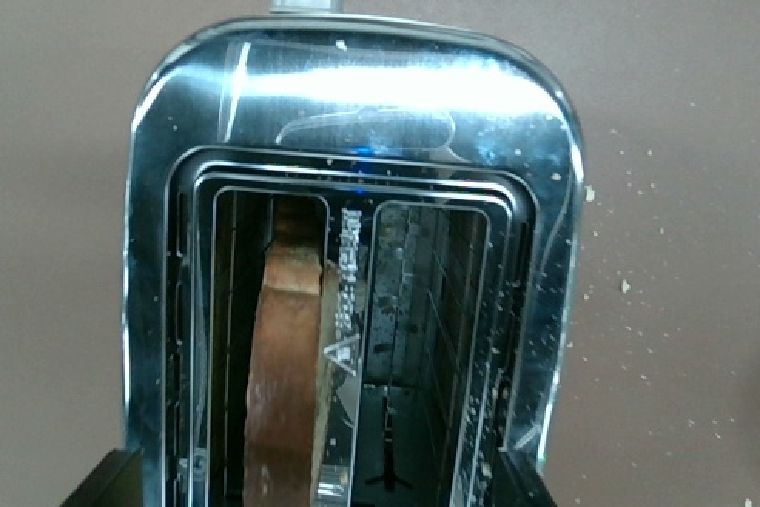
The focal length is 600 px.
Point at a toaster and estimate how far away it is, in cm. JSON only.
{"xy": [416, 145], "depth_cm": 18.4}
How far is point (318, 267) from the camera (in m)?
0.193
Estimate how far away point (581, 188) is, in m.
0.189
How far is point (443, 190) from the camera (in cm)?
18.7
